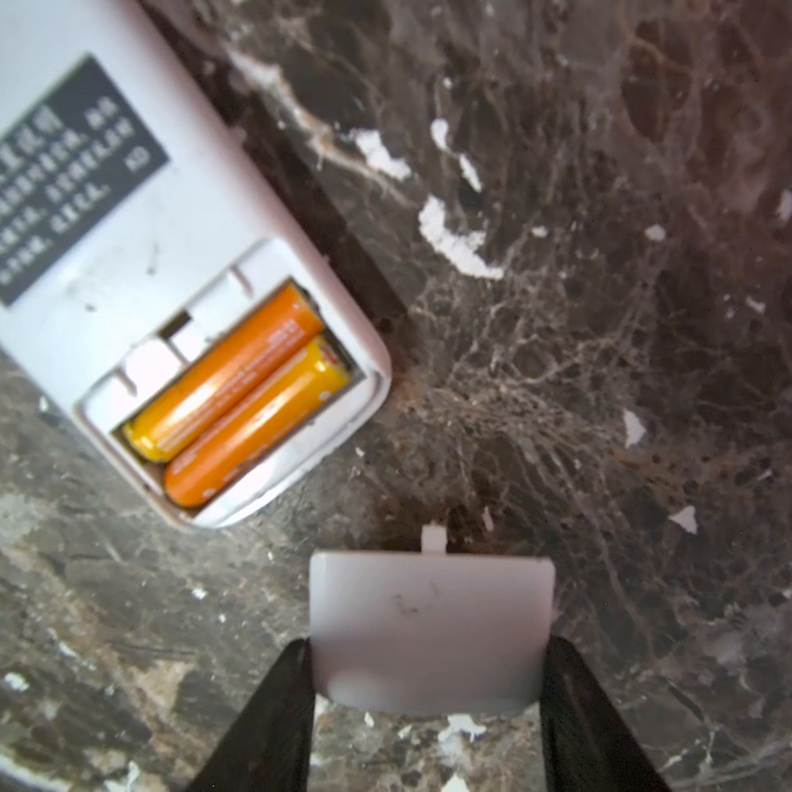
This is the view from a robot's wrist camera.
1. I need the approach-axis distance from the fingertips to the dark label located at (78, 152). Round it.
0.02 m forward.
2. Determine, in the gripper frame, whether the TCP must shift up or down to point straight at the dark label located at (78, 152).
Up.
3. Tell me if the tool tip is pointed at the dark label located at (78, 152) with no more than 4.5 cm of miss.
No.
